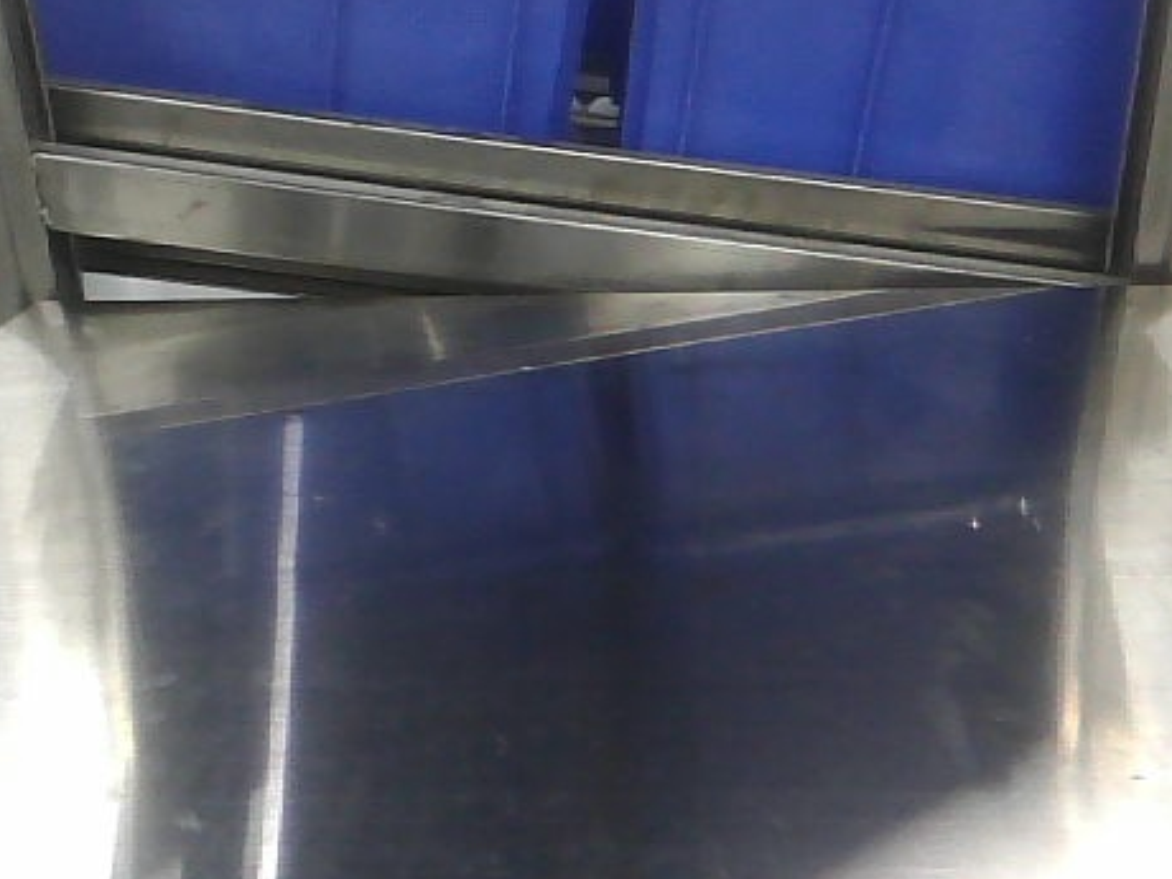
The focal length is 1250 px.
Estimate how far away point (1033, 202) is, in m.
0.719
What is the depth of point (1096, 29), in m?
0.688
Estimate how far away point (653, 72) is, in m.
0.711
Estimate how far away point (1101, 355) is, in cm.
70.7
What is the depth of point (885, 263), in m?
0.695
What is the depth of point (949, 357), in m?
0.756
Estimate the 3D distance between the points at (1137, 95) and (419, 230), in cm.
38.3
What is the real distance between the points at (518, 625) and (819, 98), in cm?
45.4
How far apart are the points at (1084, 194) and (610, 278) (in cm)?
28.5
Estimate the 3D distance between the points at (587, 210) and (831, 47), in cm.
16.3
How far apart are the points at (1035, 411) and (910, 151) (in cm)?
17.8
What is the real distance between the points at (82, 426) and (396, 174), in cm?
22.1
